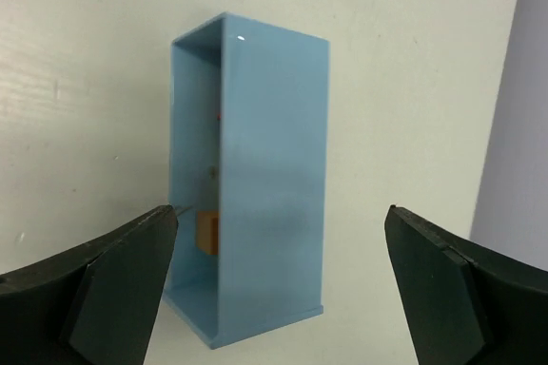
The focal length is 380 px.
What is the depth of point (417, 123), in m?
0.38
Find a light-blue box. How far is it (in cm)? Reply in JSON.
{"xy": [250, 78], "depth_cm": 17.9}
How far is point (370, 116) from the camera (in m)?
0.34
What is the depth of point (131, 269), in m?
0.11
